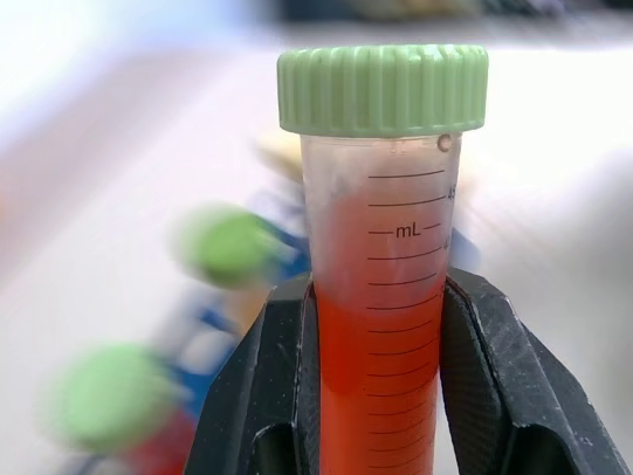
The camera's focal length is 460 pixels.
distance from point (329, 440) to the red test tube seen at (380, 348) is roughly 2.9 centimeters
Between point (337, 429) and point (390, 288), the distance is 3.6 centimeters.
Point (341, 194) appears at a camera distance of 7.2 centimeters.
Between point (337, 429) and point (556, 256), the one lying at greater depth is point (556, 256).
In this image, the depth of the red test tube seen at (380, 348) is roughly 8.1 centimeters.
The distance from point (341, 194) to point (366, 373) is 3.4 centimeters.
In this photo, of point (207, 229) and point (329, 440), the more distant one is point (207, 229).
